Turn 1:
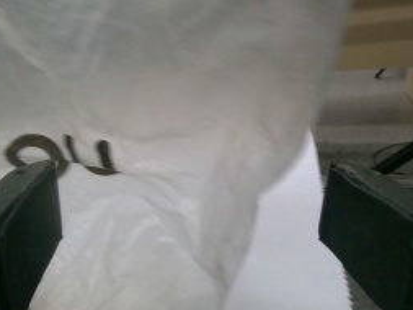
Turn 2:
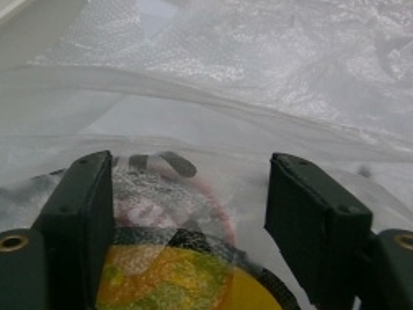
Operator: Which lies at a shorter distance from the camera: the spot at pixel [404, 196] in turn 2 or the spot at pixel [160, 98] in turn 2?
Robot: The spot at pixel [404, 196] in turn 2 is in front.
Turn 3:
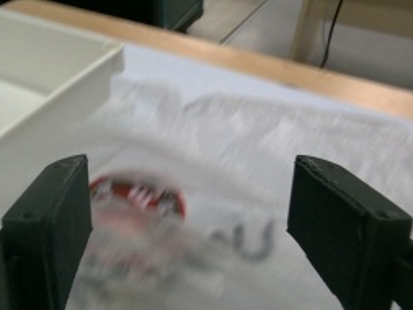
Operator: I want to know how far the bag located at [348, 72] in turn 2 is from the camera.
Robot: Roughly 0.9 feet.
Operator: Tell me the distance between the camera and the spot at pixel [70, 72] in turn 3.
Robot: Maybe 1.2 feet.
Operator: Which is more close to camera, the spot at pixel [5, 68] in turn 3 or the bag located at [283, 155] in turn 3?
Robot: The bag located at [283, 155] in turn 3 is closer to the camera.
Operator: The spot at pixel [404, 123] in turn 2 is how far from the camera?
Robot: Roughly 0.8 feet.
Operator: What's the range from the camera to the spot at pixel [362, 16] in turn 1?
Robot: Maybe 4.9 feet.
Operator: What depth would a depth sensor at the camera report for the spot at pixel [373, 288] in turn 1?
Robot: It's roughly 0.3 feet from the lens.
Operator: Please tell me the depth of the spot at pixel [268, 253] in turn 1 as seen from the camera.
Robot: I'd estimate 0.9 feet.
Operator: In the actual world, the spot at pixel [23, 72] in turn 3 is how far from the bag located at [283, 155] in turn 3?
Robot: Estimated: 1.0 feet.
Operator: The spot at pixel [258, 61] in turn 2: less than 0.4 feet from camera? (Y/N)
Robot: N
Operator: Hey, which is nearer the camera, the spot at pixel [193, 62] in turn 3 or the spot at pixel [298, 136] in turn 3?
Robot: The spot at pixel [298, 136] in turn 3.
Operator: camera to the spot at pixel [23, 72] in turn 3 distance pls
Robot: Roughly 1.3 feet.
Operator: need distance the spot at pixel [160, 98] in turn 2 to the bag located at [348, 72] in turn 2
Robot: It comes to 0.5 feet.
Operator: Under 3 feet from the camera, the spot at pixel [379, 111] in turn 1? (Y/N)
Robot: N
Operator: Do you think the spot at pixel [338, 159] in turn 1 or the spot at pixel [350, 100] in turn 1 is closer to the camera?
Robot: The spot at pixel [338, 159] in turn 1 is the nearer one.
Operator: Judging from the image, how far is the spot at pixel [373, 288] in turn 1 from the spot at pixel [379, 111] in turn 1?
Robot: The distance is about 6.5 feet.
